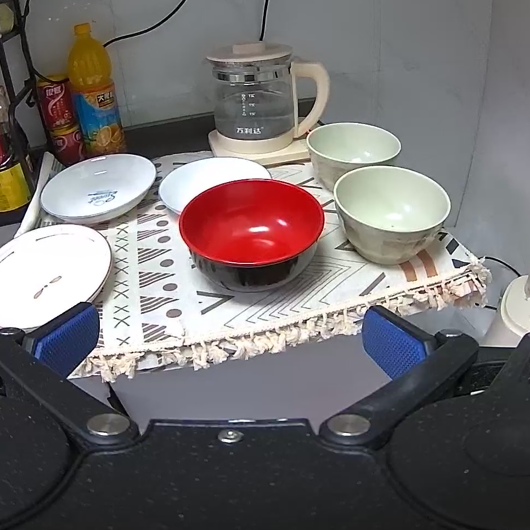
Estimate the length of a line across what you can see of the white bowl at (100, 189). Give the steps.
Real span ≈ 19.5 cm
Edges: (42, 208), (155, 170)
Apparent span = sqrt((155 - 42)^2 + (208 - 170)^2) = 119 px
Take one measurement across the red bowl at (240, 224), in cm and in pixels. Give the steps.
Real span ≈ 16.4 cm
Edges: (179, 223), (323, 223)
Apparent span = 323 - 179 = 144 px
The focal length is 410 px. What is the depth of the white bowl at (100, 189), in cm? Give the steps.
Distance from the camera = focal length * real span / apparent span = 410 * 19.5 / 119 = 67.2 cm
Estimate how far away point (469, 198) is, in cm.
113.8
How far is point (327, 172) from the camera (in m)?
0.590
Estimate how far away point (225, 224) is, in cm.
52.1
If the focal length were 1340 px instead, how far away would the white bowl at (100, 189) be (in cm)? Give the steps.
Distance from the camera = focal length * real span / apparent span = 1340 * 19.5 / 119 = 219.6 cm
